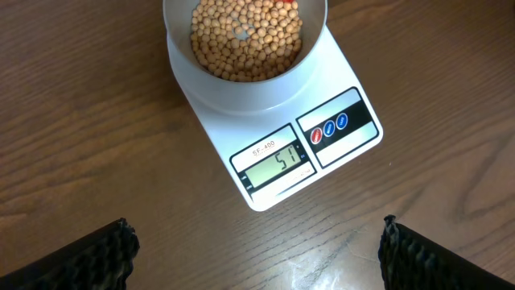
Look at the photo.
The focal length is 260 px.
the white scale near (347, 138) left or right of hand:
right
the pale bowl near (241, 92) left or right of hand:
left
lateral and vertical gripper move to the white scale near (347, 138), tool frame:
3.4 inches right, 1.3 inches down
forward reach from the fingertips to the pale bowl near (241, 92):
5.4 inches
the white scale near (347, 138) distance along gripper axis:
6.3 inches
